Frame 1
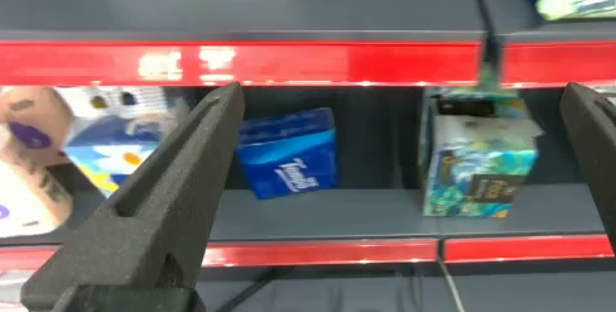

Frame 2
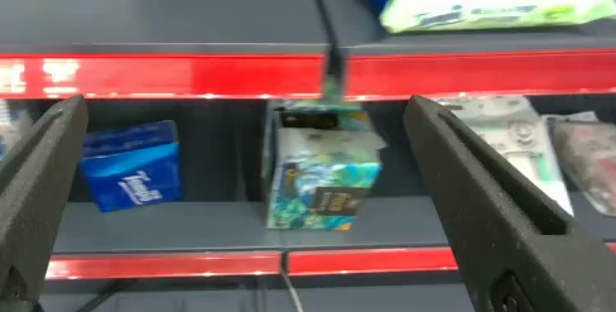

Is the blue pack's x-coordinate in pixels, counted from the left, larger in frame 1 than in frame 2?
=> yes
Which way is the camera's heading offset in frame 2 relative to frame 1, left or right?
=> right
